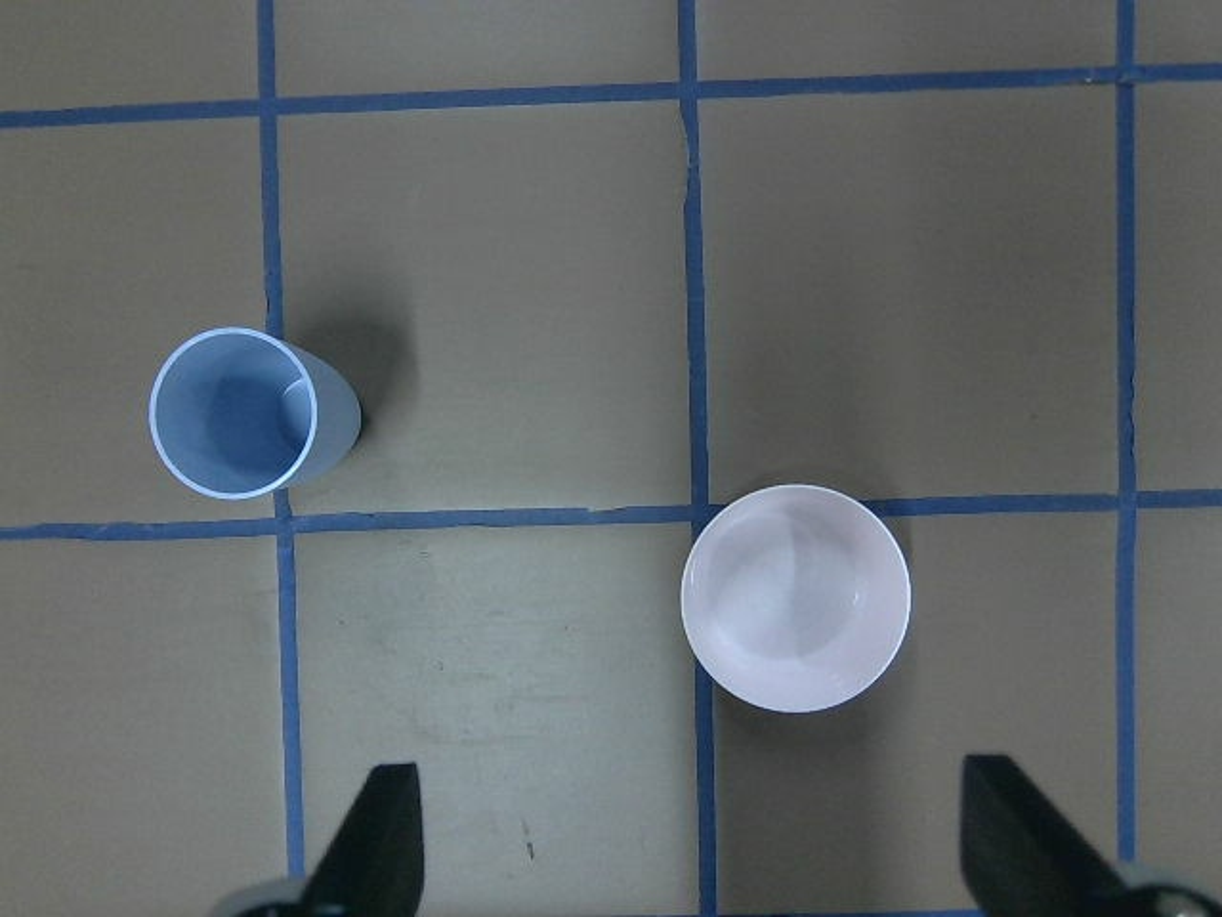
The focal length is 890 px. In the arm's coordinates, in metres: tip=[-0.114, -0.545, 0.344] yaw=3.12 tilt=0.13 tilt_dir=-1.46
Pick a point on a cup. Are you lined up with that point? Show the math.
Cup: pixel (252, 415)
Going straight down, the gripper lands at: (654, 572)
Error right in the picture ≈ -0.222 m
Error up in the picture ≈ 0.093 m
Picture right, in the arm's axes = (cos(yaw), sin(yaw)) = (cos(3.12), sin(3.12)) = (-1.000, 0.022)
Picture up, in the arm's axes = (-sin(yaw), cos(yaw)) = (-0.022, -1.000)
Move = error right × picture right + error up × picture up = -0.222 × (-1.000, 0.022) + 0.093 × (-0.022, -1.000) = (0.220, -0.098) m
Target = tip + move = (-0.114, -0.545) + (0.220, -0.098) = (0.106, -0.643) m
Distance to move = √(0.220² + (-0.098)²) = 0.241 m
Lined up (within 0.02 m)? 0.241 ≥ 0.02, so no
